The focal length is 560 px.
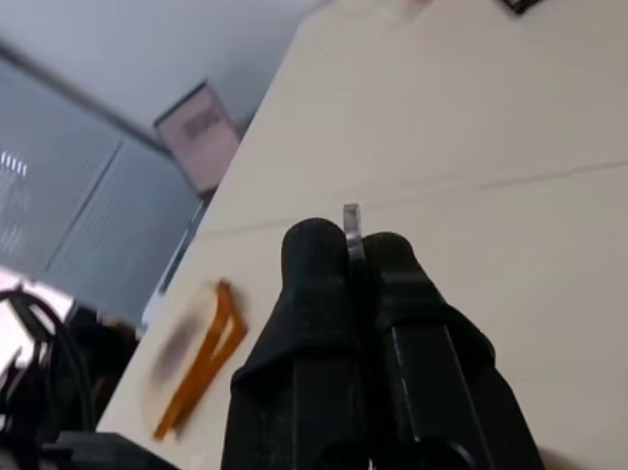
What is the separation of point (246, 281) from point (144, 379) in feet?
0.48

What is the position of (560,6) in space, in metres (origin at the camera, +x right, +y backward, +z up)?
(0.165, -0.377, 0.153)

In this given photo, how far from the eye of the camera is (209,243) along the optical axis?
0.70 meters

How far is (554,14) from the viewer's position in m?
0.38

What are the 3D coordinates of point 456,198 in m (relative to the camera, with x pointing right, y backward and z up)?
(0.089, -0.356, 0.023)

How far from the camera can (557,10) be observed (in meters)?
0.38

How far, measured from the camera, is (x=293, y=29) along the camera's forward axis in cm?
90.9

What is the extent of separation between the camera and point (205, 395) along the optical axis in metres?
0.50

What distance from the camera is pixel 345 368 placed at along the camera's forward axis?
6.3cm

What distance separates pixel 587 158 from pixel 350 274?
0.807ft

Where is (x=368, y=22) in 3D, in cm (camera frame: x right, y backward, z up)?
(6.3, -64.5, 24.6)

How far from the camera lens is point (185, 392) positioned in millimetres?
500

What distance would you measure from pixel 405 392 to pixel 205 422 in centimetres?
45.0

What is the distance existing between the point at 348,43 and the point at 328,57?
0.134 ft

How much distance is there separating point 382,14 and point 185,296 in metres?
0.40

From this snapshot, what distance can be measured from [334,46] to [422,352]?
2.216 feet

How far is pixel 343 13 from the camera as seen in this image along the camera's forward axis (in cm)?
73.6

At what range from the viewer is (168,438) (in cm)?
51.5
